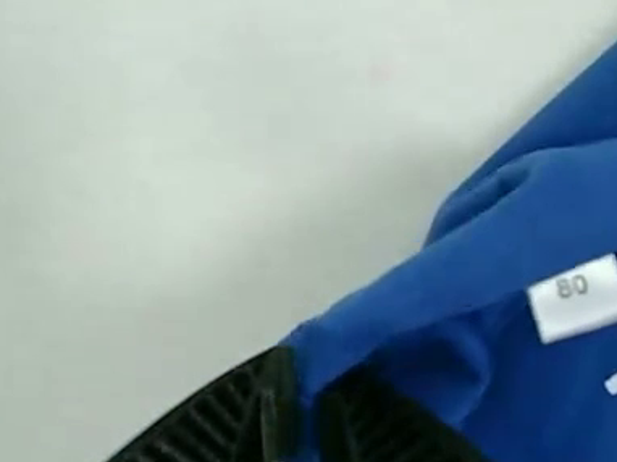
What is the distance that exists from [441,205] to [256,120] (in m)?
0.05

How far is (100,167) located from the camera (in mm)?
186

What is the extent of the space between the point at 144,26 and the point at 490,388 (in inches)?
4.64

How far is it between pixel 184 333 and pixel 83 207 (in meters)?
0.04

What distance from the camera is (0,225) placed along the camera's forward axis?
0.642 ft

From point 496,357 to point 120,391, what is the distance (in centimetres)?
9.4

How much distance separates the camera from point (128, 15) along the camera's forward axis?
18.3 cm

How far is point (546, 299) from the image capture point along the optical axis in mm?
146

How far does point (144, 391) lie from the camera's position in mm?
183

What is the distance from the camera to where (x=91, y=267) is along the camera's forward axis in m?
0.19

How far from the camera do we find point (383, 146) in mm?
164

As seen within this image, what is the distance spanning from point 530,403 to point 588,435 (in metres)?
0.01

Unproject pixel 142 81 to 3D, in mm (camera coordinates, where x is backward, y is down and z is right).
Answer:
(-182, -36, -40)

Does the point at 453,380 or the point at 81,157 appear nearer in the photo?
the point at 453,380

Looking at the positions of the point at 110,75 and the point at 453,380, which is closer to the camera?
the point at 453,380

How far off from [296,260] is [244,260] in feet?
0.04

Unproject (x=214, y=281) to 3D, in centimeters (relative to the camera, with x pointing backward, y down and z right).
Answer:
(-17.7, 1.2, -2.3)

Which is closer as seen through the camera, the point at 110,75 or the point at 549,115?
the point at 549,115

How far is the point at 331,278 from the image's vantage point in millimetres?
168

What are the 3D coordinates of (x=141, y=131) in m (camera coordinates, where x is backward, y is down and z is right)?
(-0.183, -0.024, -0.041)

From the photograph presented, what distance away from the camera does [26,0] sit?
19.2 cm
